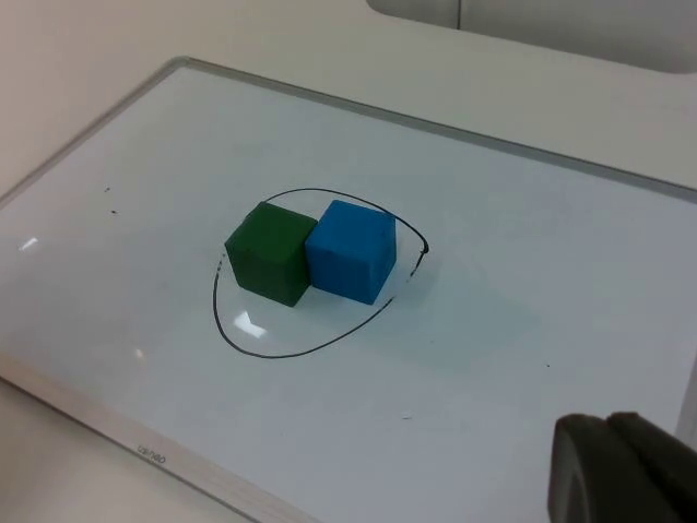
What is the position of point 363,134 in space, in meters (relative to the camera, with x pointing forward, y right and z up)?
(0.633, 0.014, 0.120)

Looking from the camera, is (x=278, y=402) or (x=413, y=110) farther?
(x=413, y=110)

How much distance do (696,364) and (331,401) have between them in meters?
0.241

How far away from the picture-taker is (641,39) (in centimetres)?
71.3

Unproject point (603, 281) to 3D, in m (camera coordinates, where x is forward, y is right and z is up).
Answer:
(0.493, 0.187, -0.015)

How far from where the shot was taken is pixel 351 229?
0.470 meters

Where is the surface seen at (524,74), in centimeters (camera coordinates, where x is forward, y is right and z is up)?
(69.8, 18.2, 19.3)

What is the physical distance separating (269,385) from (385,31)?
1.621 ft

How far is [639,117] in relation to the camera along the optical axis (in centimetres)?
63.5

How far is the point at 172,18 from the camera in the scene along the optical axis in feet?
2.720

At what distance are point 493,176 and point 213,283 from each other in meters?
0.256

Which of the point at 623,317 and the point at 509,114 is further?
the point at 509,114

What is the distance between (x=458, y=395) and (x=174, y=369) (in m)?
0.194

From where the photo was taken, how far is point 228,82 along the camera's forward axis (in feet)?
2.336

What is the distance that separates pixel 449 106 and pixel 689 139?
0.219 meters

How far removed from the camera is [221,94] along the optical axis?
696 millimetres

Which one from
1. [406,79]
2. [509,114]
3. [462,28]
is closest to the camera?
[509,114]

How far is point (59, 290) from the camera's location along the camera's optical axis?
517 millimetres

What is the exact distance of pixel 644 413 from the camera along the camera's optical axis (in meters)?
0.417

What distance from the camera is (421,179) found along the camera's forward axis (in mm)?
583

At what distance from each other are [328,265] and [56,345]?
0.669 ft

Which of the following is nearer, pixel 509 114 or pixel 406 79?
pixel 509 114

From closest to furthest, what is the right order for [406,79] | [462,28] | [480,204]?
[480,204] < [406,79] < [462,28]
